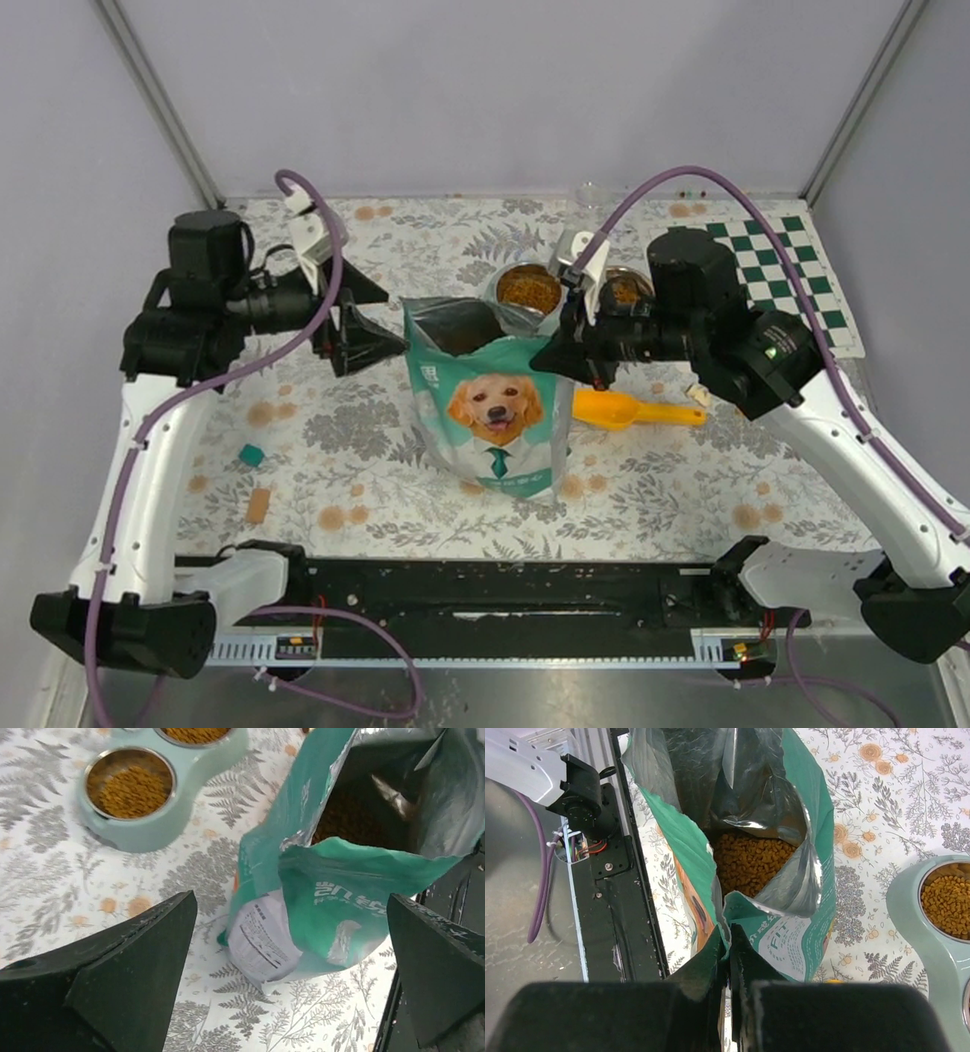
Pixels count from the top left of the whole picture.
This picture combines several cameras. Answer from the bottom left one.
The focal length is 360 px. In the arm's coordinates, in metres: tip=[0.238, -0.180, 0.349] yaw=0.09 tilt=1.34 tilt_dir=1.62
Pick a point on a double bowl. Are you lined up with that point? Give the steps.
Double bowl: pixel (150, 832)
Going straight down, the gripper lands at: (253, 991)
Gap right in the picture ≈ -0.150 m
Gap up in the picture ≈ 0.193 m
Picture right, in the arm's axes = (cos(yaw), sin(yaw)) = (cos(0.09), sin(0.09)) = (0.996, 0.090)
Picture up, in the arm's axes = (-sin(yaw), cos(yaw)) = (-0.090, 0.996)
Move = gap right · picture right + gap up · picture up = -0.150 · (0.996, 0.090) + 0.193 · (-0.090, 0.996) = (-0.167, 0.179) m
Target = tip + move = (0.238, -0.180) + (-0.167, 0.179) = (0.071, -0.001) m
Distance to move = √((-0.167)² + 0.179²) = 0.245 m
Lined up (within 0.02 m)? 0.245 ≥ 0.02, so no
